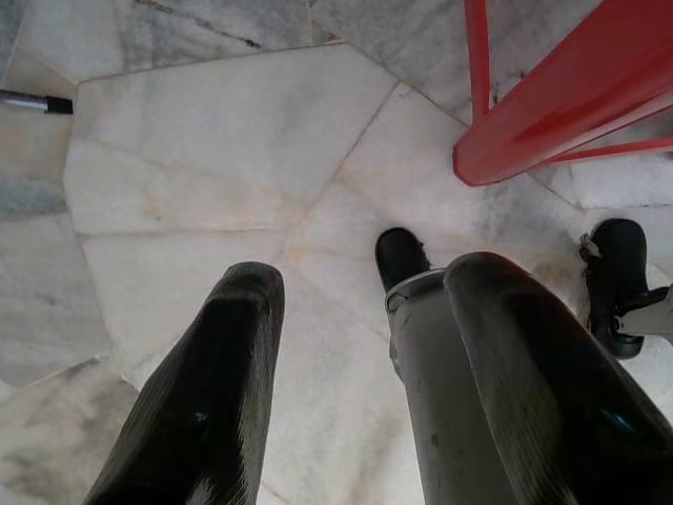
**Question:** closest to cam between point [74, 384] and point [413, 150]? Answer in JSON.
**Answer:** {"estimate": "point [413, 150]"}

**Question:** closest to cam between point [194, 147] and point [44, 483]? Answer in JSON.
**Answer:** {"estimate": "point [194, 147]"}

**Question:** Estimate depth: the marble floor at [210, 179]. In cm, please. Answer in JSON.
**Answer:** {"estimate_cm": 65.2}

**Question:** For this image, determine the depth of point [273, 236]. In cm, please. Answer in JSON.
**Answer:** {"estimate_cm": 65.2}

**Question:** Depth to point [3, 341], please. In cm, please. Answer in JSON.
**Answer:** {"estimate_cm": 72.4}

**Question:** What's the length of the vector from the marble floor at [210, 179] to point [74, 384]? In cm, please. Answer in JSON.
**Answer:** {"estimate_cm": 42.1}

**Question:** Camera-to-point [86, 18] range? In cm, please. Answer in JSON.
**Answer:** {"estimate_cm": 64.6}

